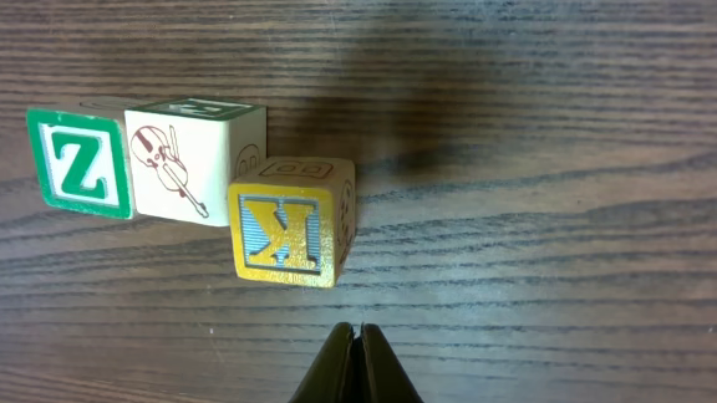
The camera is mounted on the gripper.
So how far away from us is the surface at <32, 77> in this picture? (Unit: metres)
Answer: Somewhere near 0.141 m.
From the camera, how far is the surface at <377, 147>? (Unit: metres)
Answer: I'd estimate 0.128 m.
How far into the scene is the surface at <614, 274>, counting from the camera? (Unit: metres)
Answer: Roughly 0.129 m from the viewpoint.
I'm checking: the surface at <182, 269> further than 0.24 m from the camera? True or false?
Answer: False.
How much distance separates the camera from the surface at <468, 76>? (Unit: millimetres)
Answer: It's 116 mm away.
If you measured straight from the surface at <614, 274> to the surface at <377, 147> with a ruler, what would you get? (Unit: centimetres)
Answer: That's roughly 8.6 cm.
